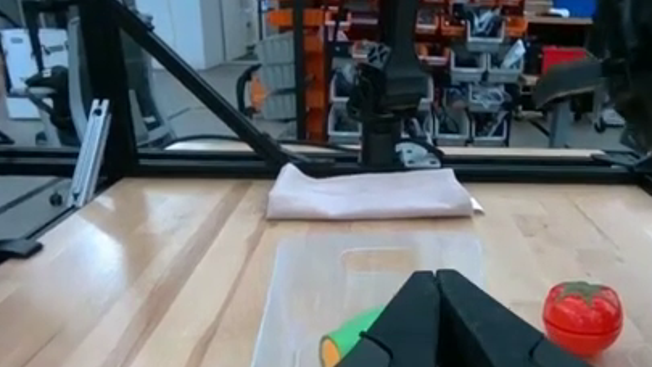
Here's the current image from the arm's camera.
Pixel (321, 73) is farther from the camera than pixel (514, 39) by 0.43 m.
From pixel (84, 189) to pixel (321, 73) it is 1.83 m.
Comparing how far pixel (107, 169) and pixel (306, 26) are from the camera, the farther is pixel (306, 26).
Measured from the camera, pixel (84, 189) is 0.65 m away.
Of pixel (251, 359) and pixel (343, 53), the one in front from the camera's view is pixel (251, 359).
